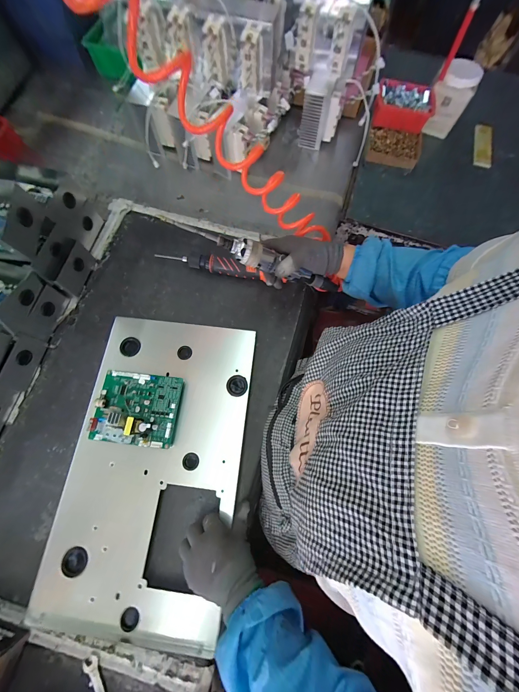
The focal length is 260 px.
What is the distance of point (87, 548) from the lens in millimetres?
444

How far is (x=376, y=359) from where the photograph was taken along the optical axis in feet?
0.790

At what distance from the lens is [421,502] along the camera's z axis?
0.159 m

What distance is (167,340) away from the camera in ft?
1.828

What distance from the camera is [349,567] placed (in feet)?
0.558

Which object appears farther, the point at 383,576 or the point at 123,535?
the point at 123,535

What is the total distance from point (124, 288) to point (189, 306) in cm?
16.5

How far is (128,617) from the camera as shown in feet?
1.358

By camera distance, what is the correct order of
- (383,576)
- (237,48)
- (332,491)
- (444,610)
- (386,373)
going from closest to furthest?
(444,610), (383,576), (332,491), (386,373), (237,48)

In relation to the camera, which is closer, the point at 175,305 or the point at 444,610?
the point at 444,610

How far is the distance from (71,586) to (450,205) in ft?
3.976

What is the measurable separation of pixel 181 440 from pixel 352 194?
773 millimetres

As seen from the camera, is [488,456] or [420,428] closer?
[488,456]

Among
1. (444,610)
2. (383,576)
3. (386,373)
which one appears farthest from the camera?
(386,373)

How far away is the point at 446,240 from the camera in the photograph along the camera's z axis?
0.693 m

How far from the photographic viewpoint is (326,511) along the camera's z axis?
19.8 centimetres

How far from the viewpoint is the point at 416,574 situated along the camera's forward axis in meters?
0.144

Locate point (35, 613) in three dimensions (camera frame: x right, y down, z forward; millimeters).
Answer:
(-361, 430, 414)

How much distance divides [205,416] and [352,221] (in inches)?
24.59

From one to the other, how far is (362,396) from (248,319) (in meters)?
0.403

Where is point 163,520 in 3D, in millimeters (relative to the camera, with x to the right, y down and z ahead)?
(-175, 314, 464)

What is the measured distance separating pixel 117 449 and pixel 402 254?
0.615 meters

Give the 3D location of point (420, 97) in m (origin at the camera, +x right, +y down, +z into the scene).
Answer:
(0.481, -0.749, 0.773)
